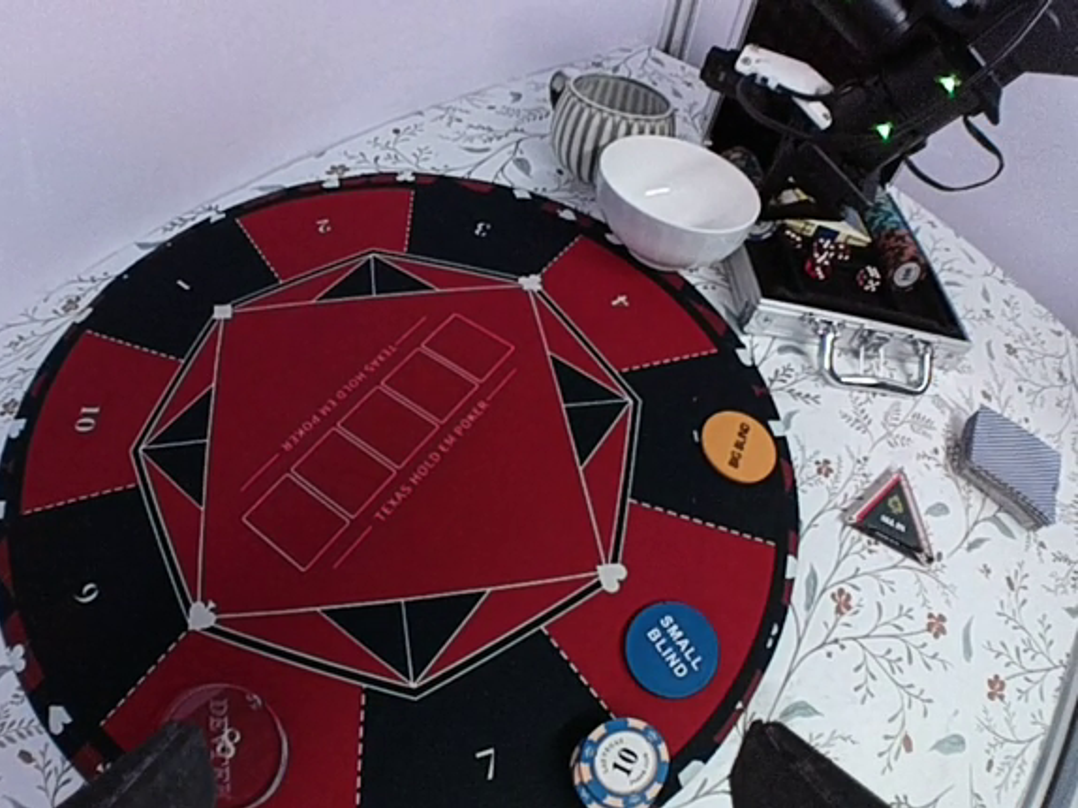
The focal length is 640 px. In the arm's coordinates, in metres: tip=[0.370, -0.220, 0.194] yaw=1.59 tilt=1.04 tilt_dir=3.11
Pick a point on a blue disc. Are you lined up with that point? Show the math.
Blue disc: pixel (671, 647)
Spot straight below the gripper: (439, 801)
Error right in the picture: about 0.110 m
Error up in the picture: about 0.070 m
Picture right, in the arm's axes = (cos(yaw), sin(yaw)) = (cos(1.59), sin(1.59)) = (-0.019, 1.000)
Picture up, in the arm's axes = (-sin(yaw), cos(yaw)) = (-1.000, -0.019)
Move = error right * picture right + error up * picture up = 0.110 * (-0.019, 1.000) + 0.070 * (-1.000, -0.019) = (-0.072, 0.109) m
Goal = tip + move = (0.370, -0.220) + (-0.072, 0.109) = (0.298, -0.111) m
Length of the move = sqrt((-0.072)^2 + 0.109^2) = 0.131 m
Lined up (within 0.02 m)? 0.131 >= 0.02, so no
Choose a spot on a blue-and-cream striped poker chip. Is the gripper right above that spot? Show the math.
Blue-and-cream striped poker chip: pixel (622, 767)
Spot straight below the gripper: (439, 801)
Error right in the picture: about 0.077 m
Error up in the picture: about 0.013 m
Picture right, in the arm's axes = (cos(yaw), sin(yaw)) = (cos(1.59), sin(1.59)) = (-0.019, 1.000)
Picture up, in the arm's axes = (-sin(yaw), cos(yaw)) = (-1.000, -0.019)
Move = error right * picture right + error up * picture up = 0.077 * (-0.019, 1.000) + 0.013 * (-1.000, -0.019) = (-0.014, 0.077) m
Goal = tip + move = (0.370, -0.220) + (-0.014, 0.077) = (0.356, -0.143) m
Length of the move = sqrt((-0.014)^2 + 0.077^2) = 0.078 m
Lined up (within 0.02 m)? 0.078 >= 0.02, so no
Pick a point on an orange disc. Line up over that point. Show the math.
Orange disc: pixel (739, 444)
Spot straight below the gripper: (439, 801)
Error right in the picture: about 0.173 m
Error up in the picture: about 0.190 m
Picture right, in the arm's axes = (cos(yaw), sin(yaw)) = (cos(1.59), sin(1.59)) = (-0.019, 1.000)
Picture up, in the arm's axes = (-sin(yaw), cos(yaw)) = (-1.000, -0.019)
Move = error right * picture right + error up * picture up = 0.173 * (-0.019, 1.000) + 0.190 * (-1.000, -0.019) = (-0.193, 0.169) m
Goal = tip + move = (0.370, -0.220) + (-0.193, 0.169) = (0.177, -0.051) m
Length of the move = sqrt((-0.193)^2 + 0.169^2) = 0.257 m
Lined up already (within 0.02 m)? 0.257 >= 0.02, so no
